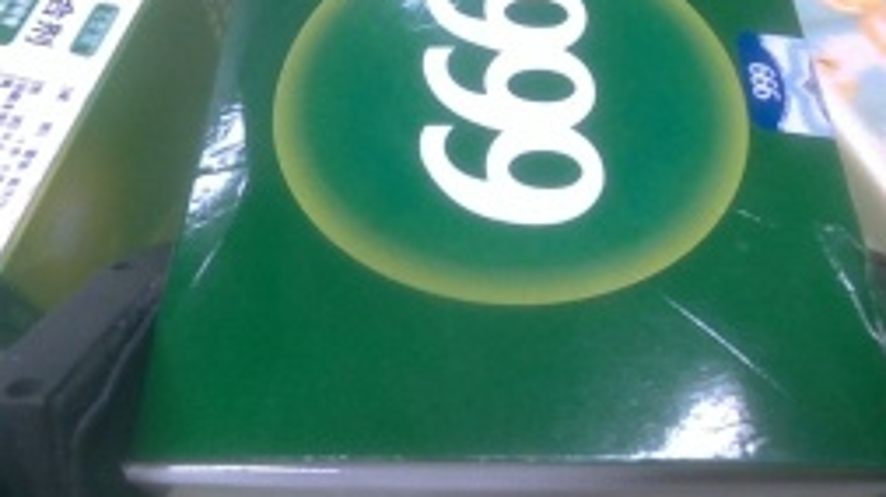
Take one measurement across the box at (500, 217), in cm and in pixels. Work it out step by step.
True span ≈ 6.4 cm
Opposite edges: (192, 211), (857, 225)
Span in pixels = √((857 − 192)² + (225 − 211)²) = 665 px
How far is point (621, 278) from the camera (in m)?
0.069
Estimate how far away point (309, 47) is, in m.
0.082
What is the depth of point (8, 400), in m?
0.061
